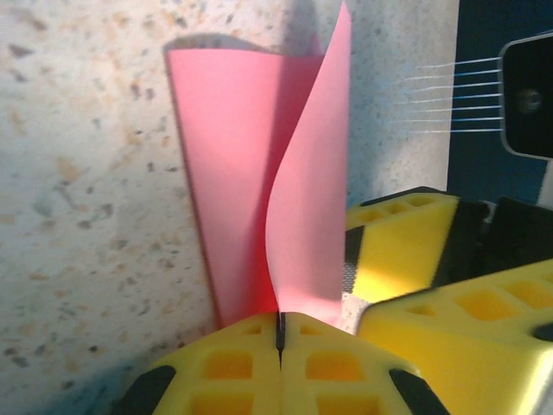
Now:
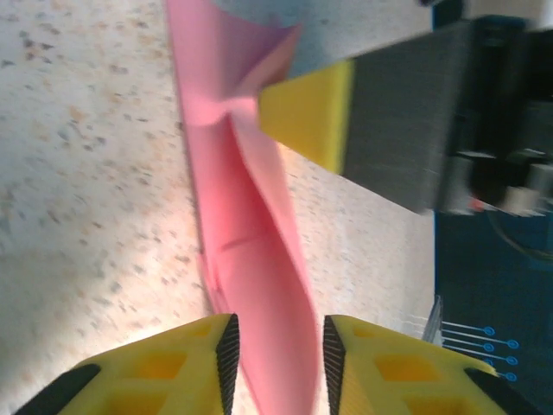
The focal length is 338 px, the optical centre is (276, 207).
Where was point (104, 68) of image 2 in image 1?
[119, 90]
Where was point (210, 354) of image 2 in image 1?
on the gripper
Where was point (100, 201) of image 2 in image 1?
[101, 308]
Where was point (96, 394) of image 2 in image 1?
on the gripper
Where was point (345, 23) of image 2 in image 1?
[394, 35]
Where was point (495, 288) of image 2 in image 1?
hidden
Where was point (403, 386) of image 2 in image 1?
on the gripper
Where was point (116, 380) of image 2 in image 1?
on the gripper
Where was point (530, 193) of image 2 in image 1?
out of view
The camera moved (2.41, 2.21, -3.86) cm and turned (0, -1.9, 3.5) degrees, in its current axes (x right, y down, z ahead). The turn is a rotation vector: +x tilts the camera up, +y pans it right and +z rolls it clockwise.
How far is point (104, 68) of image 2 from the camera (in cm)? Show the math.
Match in image 1: (119, 90)
Lens distortion: small
Without the rotation = (119, 90) rotated by (0, 1.9, -3.5) degrees = (126, 101)
Parallax in y = 101 − 68 = 33 px
Pixels from centre = 101 − 207 = -106 px
Depth = (focal length × move down − pixels from centre × move ahead) ÷ parallax = (338 × 2.21 − (-106) × (-3.86)) ÷ 33 = (746.98 − 409.16) ÷ 33 = 337.82 ÷ 33 = 10.2 cm
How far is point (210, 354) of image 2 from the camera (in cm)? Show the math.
Match in image 1: it moves with the camera, so can't triangulate
Estimated depth ≈ 6.6 cm
